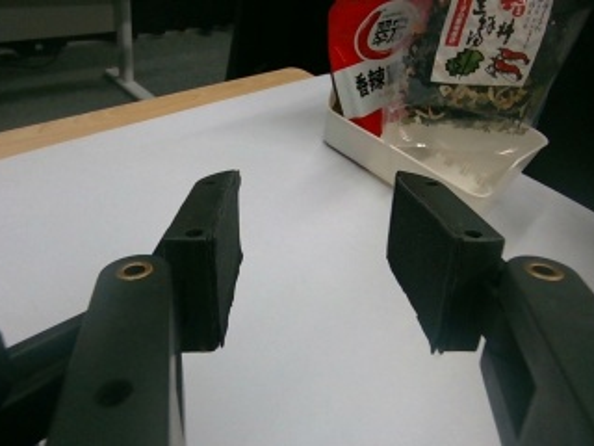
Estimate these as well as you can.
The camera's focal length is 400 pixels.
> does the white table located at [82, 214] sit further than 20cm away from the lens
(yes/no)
Yes.
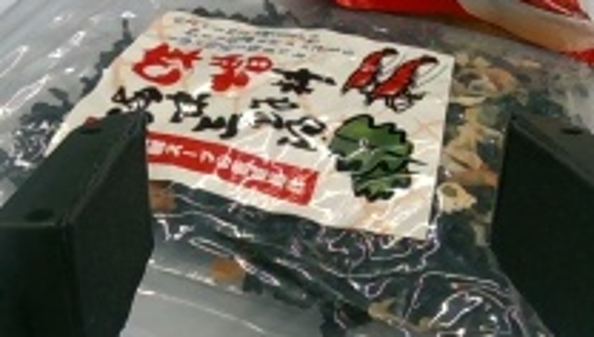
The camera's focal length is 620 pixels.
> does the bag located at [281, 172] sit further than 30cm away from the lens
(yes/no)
No.
